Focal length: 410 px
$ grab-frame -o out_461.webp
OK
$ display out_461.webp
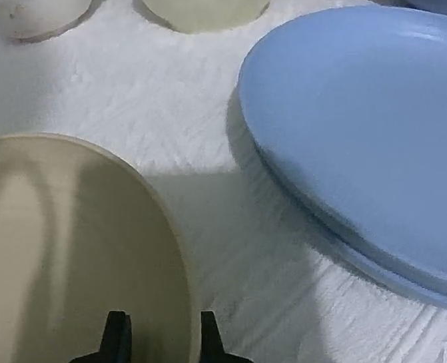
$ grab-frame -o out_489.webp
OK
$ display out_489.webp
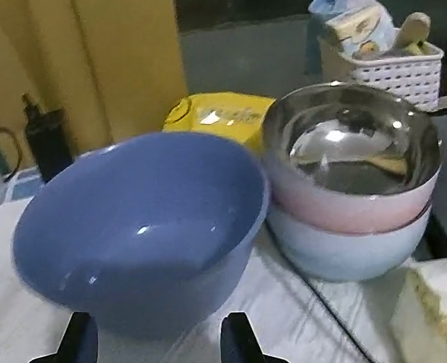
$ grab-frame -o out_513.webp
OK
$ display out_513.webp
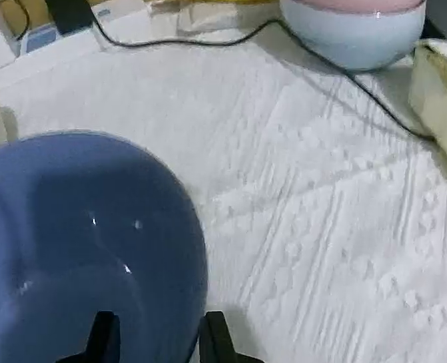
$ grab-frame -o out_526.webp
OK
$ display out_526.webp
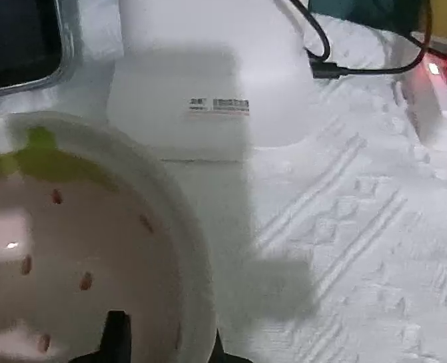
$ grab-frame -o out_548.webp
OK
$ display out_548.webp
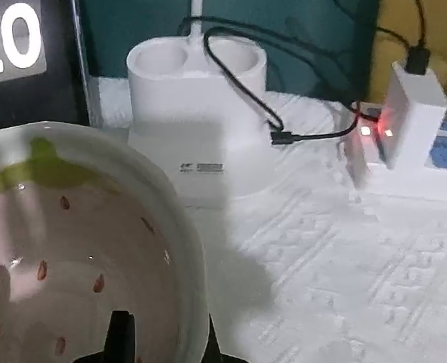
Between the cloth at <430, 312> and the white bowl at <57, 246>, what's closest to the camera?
the white bowl
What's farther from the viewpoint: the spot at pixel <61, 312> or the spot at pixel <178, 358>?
the spot at pixel <61, 312>
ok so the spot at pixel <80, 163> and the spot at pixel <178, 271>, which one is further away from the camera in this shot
the spot at pixel <80, 163>
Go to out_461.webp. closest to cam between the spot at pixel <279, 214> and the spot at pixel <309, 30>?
the spot at pixel <279, 214>
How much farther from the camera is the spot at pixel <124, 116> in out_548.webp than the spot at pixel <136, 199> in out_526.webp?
19.7 cm
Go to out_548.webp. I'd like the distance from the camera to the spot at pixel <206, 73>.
roughly 24.6 cm
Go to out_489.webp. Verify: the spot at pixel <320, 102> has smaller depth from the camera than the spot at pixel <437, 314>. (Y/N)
N
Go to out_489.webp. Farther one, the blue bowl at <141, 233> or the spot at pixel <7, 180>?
the spot at pixel <7, 180>
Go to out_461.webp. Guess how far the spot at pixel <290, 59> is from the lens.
roughly 19.8 cm
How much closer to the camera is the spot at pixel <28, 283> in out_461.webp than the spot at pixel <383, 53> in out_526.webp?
8.4 cm
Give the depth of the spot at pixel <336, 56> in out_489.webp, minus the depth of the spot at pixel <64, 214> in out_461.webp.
19.0 cm
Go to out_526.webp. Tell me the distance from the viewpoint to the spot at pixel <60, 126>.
roughly 12.4 cm
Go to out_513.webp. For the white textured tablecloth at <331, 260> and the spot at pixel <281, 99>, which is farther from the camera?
the spot at pixel <281, 99>
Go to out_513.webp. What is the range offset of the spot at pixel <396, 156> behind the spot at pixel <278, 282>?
roughly 4.3 cm
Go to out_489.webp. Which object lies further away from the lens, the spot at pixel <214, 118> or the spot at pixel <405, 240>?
the spot at pixel <214, 118>
